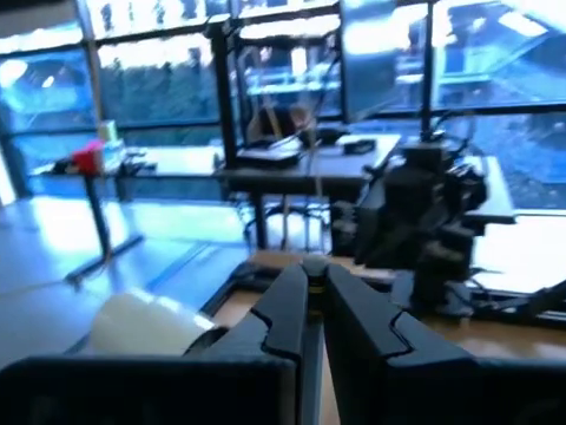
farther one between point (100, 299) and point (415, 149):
point (100, 299)
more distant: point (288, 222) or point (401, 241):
point (288, 222)
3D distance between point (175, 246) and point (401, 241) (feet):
10.1
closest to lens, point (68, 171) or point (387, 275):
point (387, 275)
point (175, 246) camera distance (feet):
11.0
